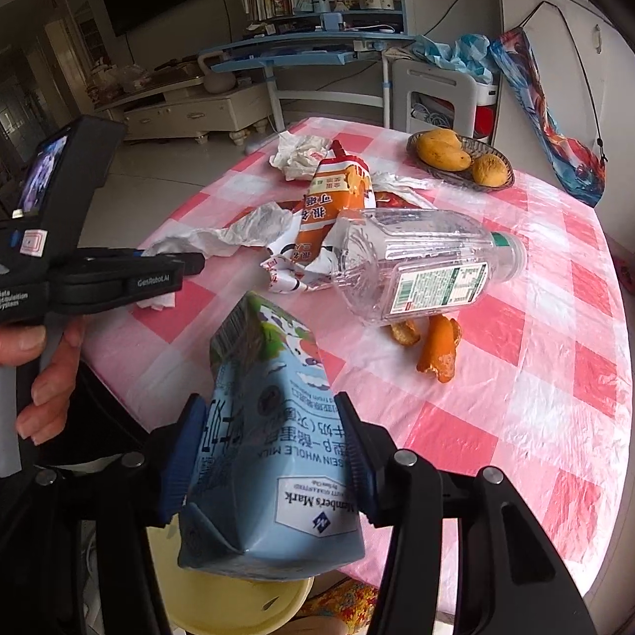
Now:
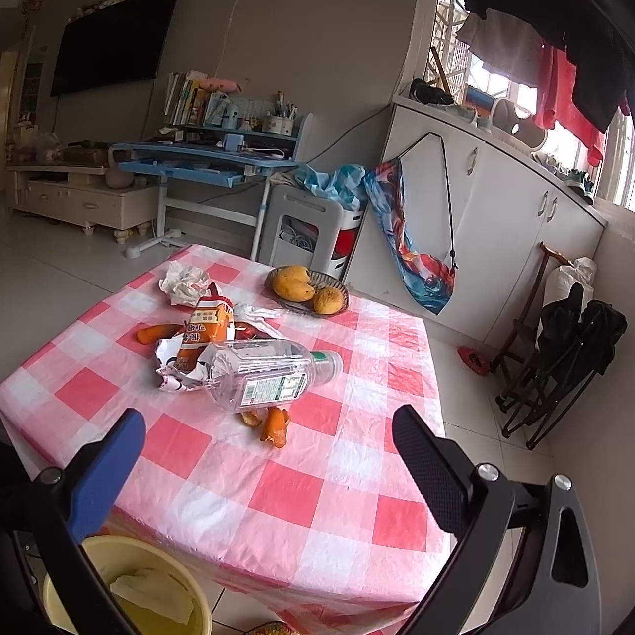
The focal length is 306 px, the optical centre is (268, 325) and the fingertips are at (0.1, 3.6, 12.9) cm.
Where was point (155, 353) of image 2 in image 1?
[266, 242]
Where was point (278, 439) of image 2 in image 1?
[444, 369]
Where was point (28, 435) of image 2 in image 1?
[94, 372]
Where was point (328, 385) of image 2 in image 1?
[508, 285]
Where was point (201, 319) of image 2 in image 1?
[325, 188]
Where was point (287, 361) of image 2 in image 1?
[459, 241]
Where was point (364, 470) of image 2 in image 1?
[549, 426]
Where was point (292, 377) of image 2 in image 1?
[468, 268]
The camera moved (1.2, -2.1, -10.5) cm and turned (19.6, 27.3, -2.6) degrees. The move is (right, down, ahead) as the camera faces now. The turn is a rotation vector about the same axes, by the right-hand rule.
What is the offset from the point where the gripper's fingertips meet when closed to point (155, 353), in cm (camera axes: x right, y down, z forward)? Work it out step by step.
Same point in image 1: (266, 242)
Lens distortion: too large to triangulate
Depth by eye ~ 32.1 cm
Right of the camera ~ -12.5 cm
Down from the camera ~ 3.1 cm
Offset = (right, down, depth) - fingertips = (-12.5, 3.1, 32.1) - (0.1, 3.6, 12.9) = (-12.6, -0.5, 19.2) cm
Between the fingers? no
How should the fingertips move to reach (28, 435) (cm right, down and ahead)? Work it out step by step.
Same point in image 1: (94, 372)
Lens distortion: too large to triangulate
Depth by eye ~ 21.4 cm
Right of the camera ~ -23.4 cm
Down from the camera ~ 10.6 cm
Offset = (right, down, depth) - fingertips = (-23.4, 10.6, 21.4) - (0.1, 3.6, 12.9) = (-23.5, 7.0, 8.5) cm
Between the fingers? no
